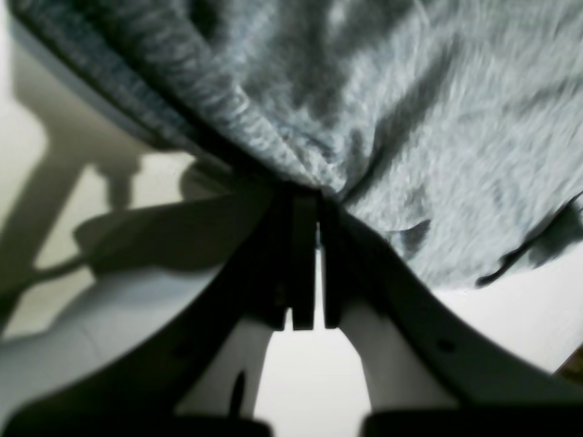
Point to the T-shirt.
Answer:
[438,121]

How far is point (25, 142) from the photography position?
0.258ft

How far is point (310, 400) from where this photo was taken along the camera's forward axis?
19.5 centimetres

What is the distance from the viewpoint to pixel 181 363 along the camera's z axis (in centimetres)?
5.4

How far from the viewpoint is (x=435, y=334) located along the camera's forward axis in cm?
5.8

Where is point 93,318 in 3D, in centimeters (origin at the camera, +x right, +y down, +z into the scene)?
(-6.4, 3.3, 11.2)

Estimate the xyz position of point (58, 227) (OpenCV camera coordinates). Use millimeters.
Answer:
(-61, 2, 91)

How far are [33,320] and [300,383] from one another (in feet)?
0.413

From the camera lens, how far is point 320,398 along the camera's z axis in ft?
0.648

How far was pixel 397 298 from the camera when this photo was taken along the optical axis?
2.64 inches

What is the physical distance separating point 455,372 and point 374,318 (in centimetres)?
2.3

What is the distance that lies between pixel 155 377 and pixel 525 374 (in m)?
0.057

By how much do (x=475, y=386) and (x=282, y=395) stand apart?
0.153 metres

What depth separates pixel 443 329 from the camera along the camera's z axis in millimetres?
59

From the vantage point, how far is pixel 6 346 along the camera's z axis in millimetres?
106
